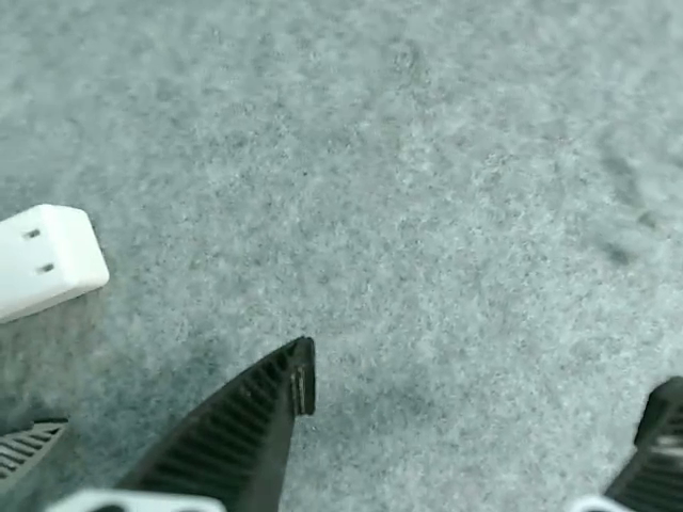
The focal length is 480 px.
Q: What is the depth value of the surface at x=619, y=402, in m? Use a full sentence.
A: Seen from the camera, the surface at x=619, y=402 lies at a depth of 0.173 m.
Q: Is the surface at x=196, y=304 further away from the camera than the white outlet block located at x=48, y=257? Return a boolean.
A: True
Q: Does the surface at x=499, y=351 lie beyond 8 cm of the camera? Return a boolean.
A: True
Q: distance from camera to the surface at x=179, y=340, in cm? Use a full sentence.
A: Relative to the camera, the surface at x=179, y=340 sits at a depth of 17.2 cm.
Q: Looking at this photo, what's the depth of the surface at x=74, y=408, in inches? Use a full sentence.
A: The surface at x=74, y=408 sits 6.6 in from the camera.
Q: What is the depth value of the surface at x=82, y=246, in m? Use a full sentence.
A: The surface at x=82, y=246 is at a depth of 0.162 m.
